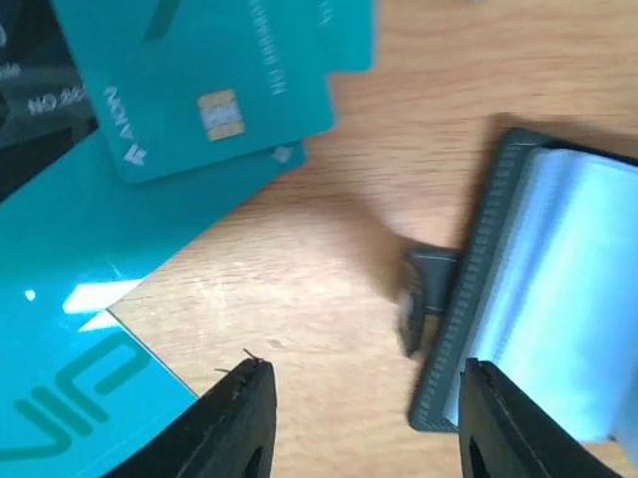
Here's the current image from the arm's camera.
How far must the jaws travel forward to reach the level of the open card holder at (620,293)?
1: 9.6 cm 2: 6.0 cm 3: 2.4 cm 4: 3.8 cm
2
To center the gripper on the open card holder at (620,293), go left or right?
1: left 2: right
2
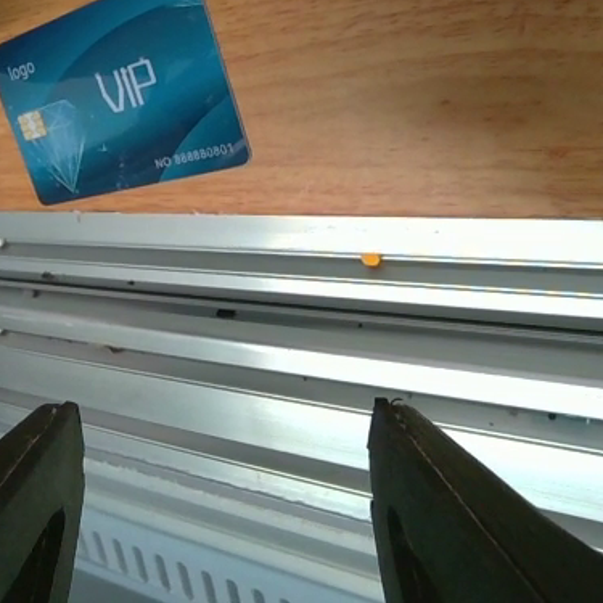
How far must the jaws travel forward to reach the level of the aluminium rail at (354,317)?
1: 3.0 cm 2: 5.0 cm 3: 14.8 cm 4: 8.6 cm
4
To center the gripper on the aluminium rail at (354,317), go left or right?
1: left 2: right
2
